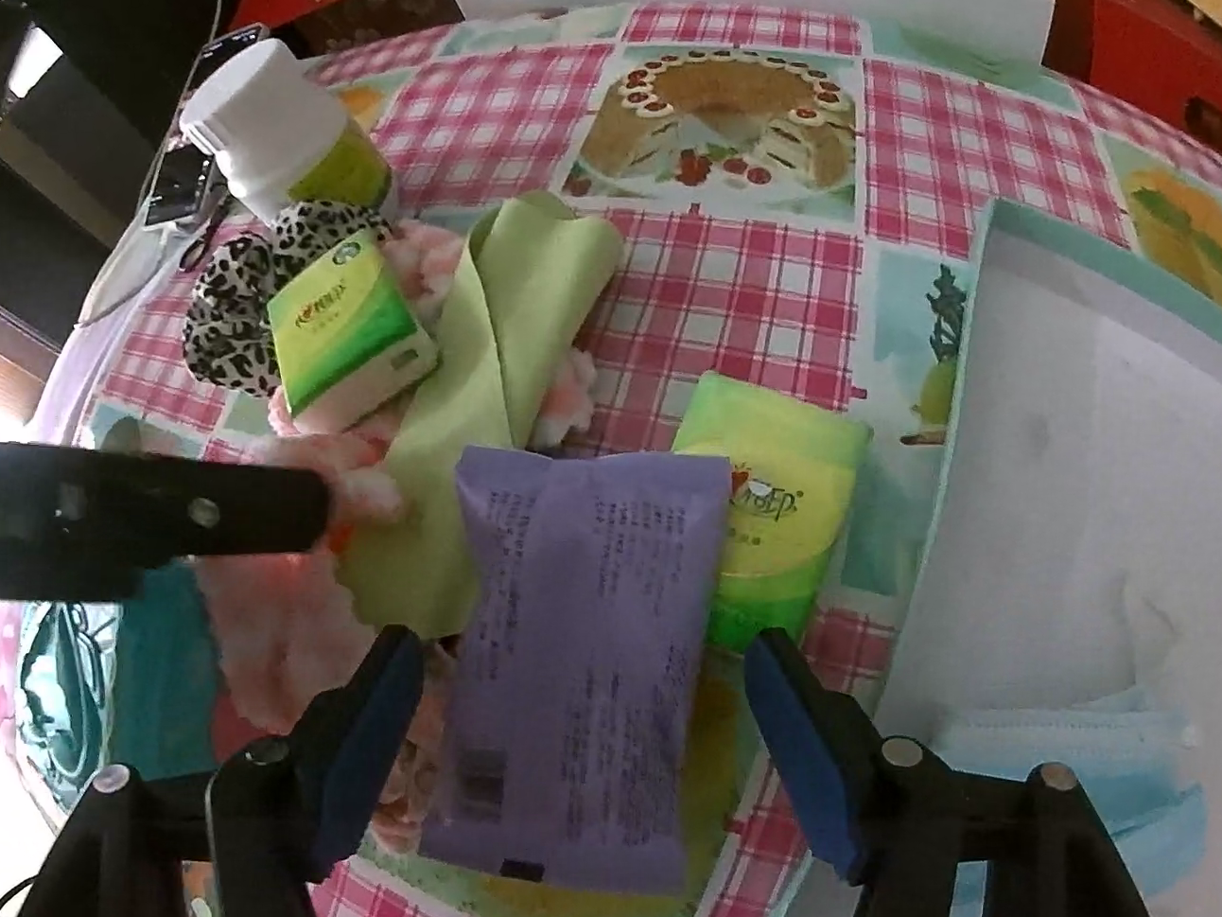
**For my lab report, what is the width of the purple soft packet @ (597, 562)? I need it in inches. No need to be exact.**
I'd estimate 2 in.

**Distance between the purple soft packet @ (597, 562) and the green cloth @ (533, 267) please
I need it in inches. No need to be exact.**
It's about 4 in.

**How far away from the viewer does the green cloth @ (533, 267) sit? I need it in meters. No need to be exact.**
Somewhere near 0.17 m.

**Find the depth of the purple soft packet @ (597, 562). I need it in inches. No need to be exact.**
Close to 4 in.

